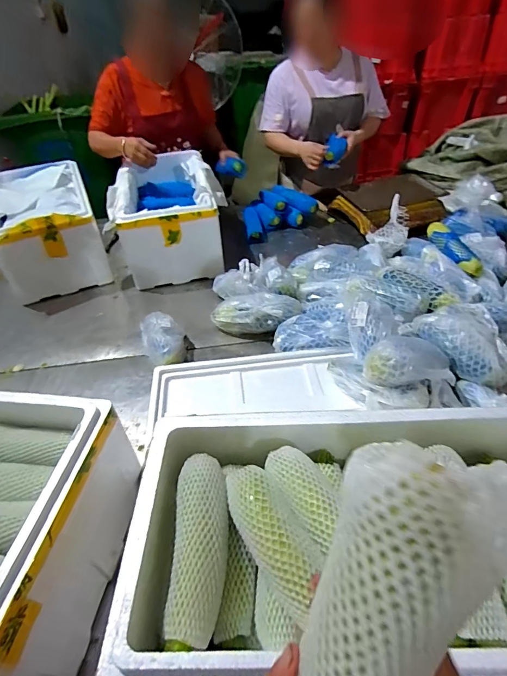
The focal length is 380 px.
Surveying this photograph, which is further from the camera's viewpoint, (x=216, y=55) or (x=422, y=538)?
(x=216, y=55)

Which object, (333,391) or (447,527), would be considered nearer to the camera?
(447,527)

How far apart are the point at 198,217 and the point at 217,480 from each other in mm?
805

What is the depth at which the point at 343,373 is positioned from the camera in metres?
0.79

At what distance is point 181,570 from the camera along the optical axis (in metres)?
0.42

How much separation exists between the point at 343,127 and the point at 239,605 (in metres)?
1.50

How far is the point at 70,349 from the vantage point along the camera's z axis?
1027mm

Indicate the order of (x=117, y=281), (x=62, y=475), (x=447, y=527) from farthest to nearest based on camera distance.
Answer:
1. (x=117, y=281)
2. (x=62, y=475)
3. (x=447, y=527)

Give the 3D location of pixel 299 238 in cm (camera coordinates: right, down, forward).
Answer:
(16.8, -36.2, 138.5)

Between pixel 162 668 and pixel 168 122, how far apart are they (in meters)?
1.51

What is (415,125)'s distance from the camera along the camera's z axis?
7.969ft

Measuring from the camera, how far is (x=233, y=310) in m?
1.00

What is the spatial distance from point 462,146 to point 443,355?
49.52 inches

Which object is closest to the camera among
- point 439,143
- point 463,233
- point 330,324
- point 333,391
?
point 333,391

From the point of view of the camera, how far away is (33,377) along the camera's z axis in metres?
0.94

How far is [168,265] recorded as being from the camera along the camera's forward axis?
117.3cm

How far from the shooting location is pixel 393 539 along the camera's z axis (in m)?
0.17

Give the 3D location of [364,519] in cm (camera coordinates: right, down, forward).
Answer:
(5.4, 8.7, 18.3)

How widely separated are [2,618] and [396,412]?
0.51m

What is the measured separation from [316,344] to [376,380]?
201mm

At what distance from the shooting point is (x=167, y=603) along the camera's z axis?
407mm

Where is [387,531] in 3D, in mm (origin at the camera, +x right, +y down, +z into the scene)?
(62, 90, 176)

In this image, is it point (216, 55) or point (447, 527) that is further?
point (216, 55)
